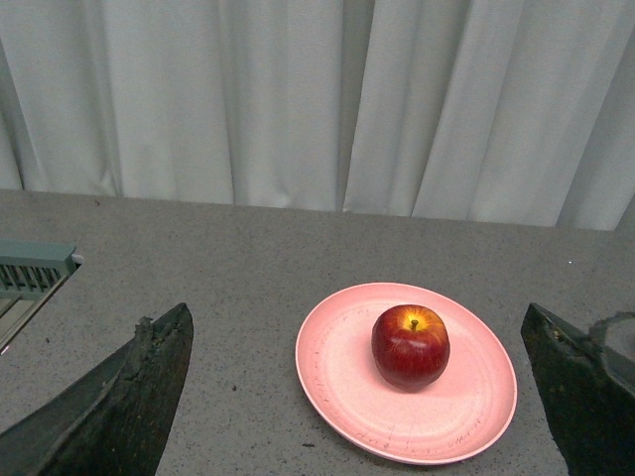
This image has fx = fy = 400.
Tell me the width of the apple in the real world. I need it in cm.
7.4 cm.

What is the true 3D distance from the grey-green ribbed fixture at x=30, y=273 to the apple at x=412, y=345 in cm?
55.8 cm.

